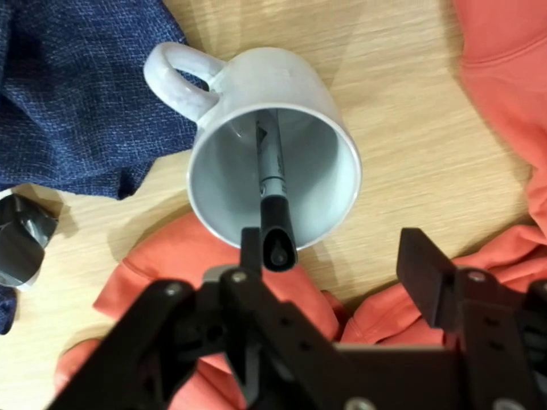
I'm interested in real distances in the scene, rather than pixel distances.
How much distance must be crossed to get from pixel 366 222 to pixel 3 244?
1.002 ft

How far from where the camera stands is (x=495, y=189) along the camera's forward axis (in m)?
0.37

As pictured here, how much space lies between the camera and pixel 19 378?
485 millimetres

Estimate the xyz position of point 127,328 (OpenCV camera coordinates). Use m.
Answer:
(-0.035, 0.030, 0.098)

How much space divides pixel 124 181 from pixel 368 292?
262 mm

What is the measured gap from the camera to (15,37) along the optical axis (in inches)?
10.70

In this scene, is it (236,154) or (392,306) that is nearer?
(236,154)

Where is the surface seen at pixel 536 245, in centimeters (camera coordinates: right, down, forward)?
(23.7, 3.7, 39.1)

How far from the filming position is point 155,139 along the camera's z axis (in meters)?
0.30

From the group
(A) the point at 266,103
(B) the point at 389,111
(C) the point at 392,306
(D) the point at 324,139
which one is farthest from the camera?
(C) the point at 392,306

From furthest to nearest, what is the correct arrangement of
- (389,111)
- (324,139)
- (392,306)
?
1. (392,306)
2. (389,111)
3. (324,139)

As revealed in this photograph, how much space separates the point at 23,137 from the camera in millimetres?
297

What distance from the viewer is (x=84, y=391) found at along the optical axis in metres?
0.08

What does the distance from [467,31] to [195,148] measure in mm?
202

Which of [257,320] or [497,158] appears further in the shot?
[497,158]

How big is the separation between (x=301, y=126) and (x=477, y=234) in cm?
20.6

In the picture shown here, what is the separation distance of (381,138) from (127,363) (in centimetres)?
28.9

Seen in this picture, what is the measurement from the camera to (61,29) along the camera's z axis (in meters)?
0.27

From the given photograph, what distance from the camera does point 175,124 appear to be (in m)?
0.30

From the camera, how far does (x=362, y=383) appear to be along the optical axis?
2.97 inches

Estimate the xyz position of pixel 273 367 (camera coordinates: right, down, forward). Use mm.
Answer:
(0, 34, 88)

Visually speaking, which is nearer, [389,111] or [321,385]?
[321,385]

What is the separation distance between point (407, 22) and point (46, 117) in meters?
0.25
